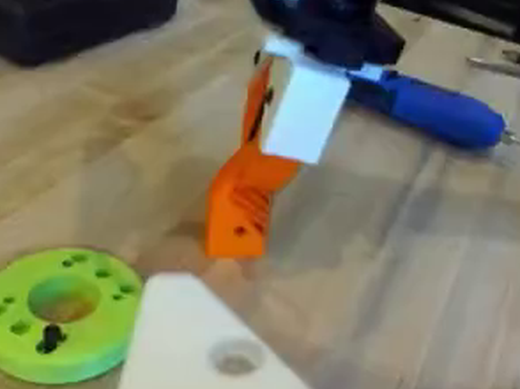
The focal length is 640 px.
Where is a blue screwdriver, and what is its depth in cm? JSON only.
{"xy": [428, 108], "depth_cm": 60.5}
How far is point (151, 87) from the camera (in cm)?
61.8
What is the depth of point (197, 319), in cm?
11.6
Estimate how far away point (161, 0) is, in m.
0.725
